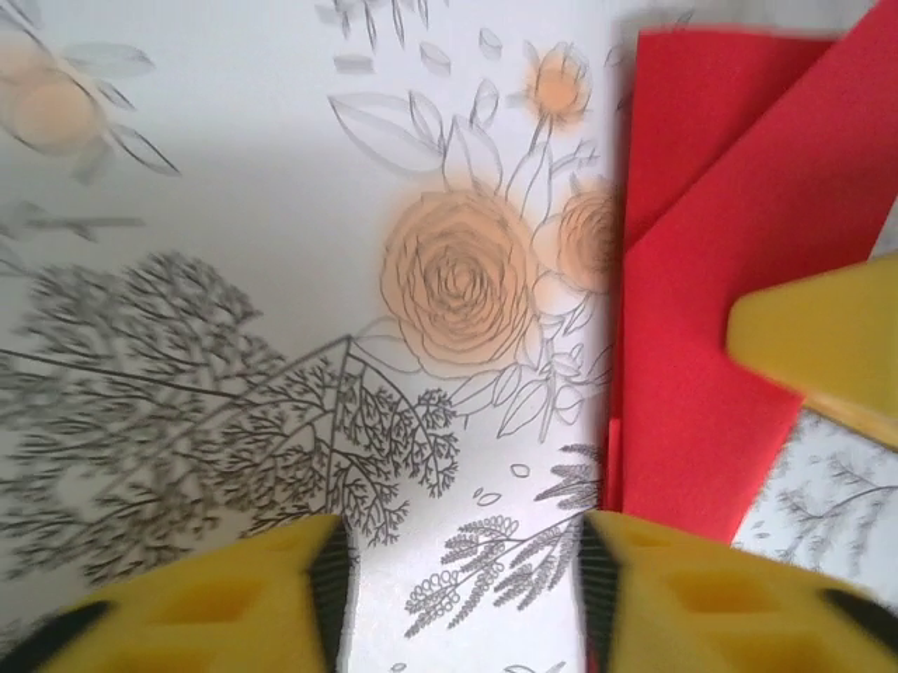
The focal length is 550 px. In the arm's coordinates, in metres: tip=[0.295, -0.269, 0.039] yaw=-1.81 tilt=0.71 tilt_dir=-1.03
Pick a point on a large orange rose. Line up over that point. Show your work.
Large orange rose: at (459, 265)
Where the gripper would land: (404, 504)
Gap right in the image ~ 0.013 m
Gap up in the image ~ 0.051 m
Image right, in the arm's axes = (cos(yaw), sin(yaw)) = (cos(-1.81), sin(-1.81)) = (-0.237, -0.972)
Image up, in the arm's axes = (-sin(yaw), cos(yaw)) = (0.972, -0.237)
Move = gap right * image right + gap up * image up = 0.013 * (-0.237, -0.972) + 0.051 * (0.972, -0.237) = (0.046, -0.025) m
Target = tip + move = (0.295, -0.269) + (0.046, -0.025) = (0.341, -0.294) m
Distance to move = sqrt(0.046**2 + (-0.025)**2) = 0.052 m
Lined up to begin with (within 0.02 m)? 0.052 >= 0.02, so no
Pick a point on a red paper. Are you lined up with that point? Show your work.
Red paper: at (765, 150)
Where the gripper would land: (404, 504)
Gap right in the image ~ 0.083 m
Gap up in the image ~ 0.079 m
Image right, in the arm's axes = (cos(yaw), sin(yaw)) = (cos(-1.81), sin(-1.81)) = (-0.237, -0.972)
Image up, in the arm's axes = (-sin(yaw), cos(yaw)) = (0.972, -0.237)
Move = gap right * image right + gap up * image up = 0.083 * (-0.237, -0.972) + 0.079 * (0.972, -0.237) = (0.057, -0.099) m
Target = tip + move = (0.295, -0.269) + (0.057, -0.099) = (0.352, -0.368) m
Distance to move = sqrt(0.057**2 + (-0.099)**2) = 0.114 m
Lined up (within 0.02 m)? 0.114 >= 0.02, so no
